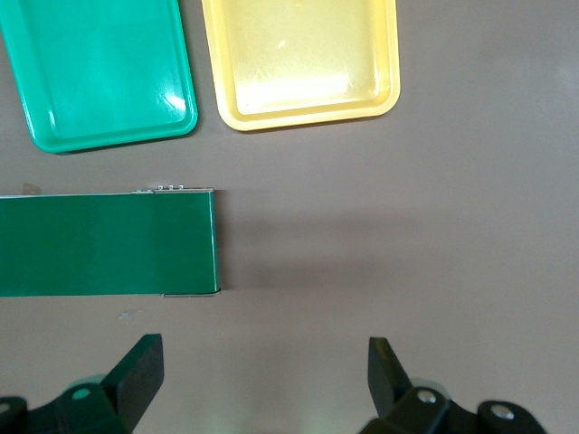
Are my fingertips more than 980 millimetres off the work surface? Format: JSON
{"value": false}
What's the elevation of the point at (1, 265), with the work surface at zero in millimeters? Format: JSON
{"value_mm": 70}
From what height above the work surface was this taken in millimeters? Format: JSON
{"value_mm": 549}
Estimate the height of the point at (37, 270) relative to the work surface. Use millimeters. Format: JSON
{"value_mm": 70}
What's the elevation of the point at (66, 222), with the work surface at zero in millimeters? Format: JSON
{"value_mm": 69}
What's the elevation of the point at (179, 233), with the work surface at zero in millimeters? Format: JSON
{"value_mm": 65}
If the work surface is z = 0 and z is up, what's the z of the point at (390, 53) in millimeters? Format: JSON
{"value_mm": 22}
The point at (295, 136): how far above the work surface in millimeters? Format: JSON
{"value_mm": 0}
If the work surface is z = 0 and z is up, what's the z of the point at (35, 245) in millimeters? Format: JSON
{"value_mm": 69}
